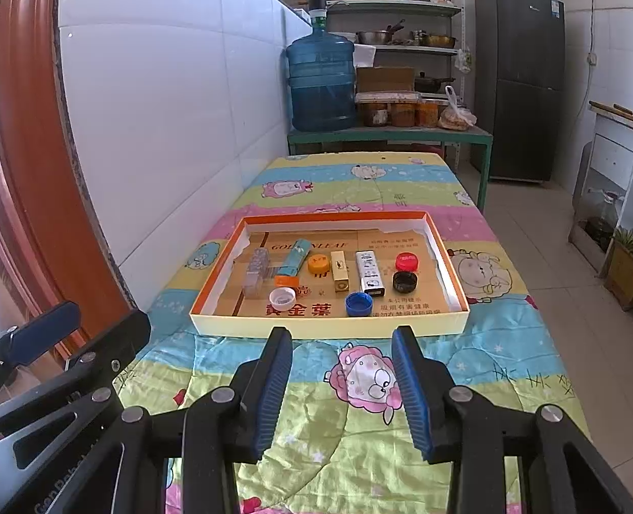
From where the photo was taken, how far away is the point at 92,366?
0.087m

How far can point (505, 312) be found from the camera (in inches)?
12.46

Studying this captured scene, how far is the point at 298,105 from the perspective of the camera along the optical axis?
3.733 feet

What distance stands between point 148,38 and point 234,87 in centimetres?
33.6

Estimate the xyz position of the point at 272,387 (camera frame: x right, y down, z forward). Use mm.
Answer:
(-14, 39, 88)

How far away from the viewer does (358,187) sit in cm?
66.0

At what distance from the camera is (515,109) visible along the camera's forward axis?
5.359ft

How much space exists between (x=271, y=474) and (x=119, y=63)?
47.4cm

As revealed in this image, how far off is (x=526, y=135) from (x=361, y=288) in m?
2.147

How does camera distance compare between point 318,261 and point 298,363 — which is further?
point 318,261

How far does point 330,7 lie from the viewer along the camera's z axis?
1706 mm

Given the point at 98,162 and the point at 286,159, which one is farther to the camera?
the point at 286,159

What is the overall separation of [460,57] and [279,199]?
6.273 feet

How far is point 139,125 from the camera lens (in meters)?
0.350

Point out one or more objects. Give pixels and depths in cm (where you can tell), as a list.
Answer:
- teal box (295, 257): 42.5 cm
- white box (370, 274): 38.3 cm
- clear block (255, 273)
- blue water jug (320, 82)
- gold box (339, 273): 37.8 cm
- dark fridge (520, 82): 151.9 cm

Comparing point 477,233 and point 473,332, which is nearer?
point 473,332

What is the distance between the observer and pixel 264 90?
84.4 centimetres

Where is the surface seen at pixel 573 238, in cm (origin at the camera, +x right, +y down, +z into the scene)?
(133.3, -9.3, 122.4)
